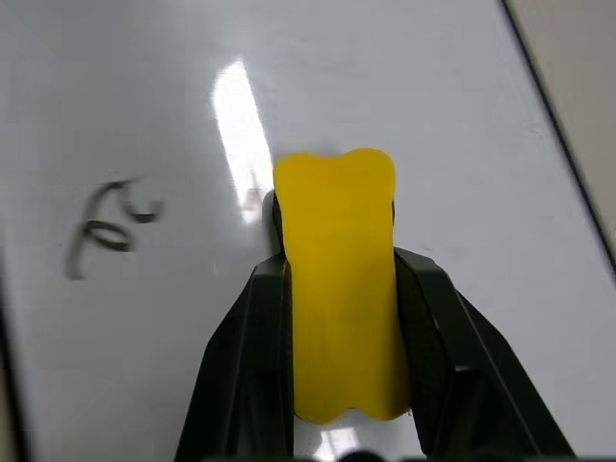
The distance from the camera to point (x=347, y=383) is 8.3cm.
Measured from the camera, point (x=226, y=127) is 11.4cm away.
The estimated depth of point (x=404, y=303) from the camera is 8.4cm.
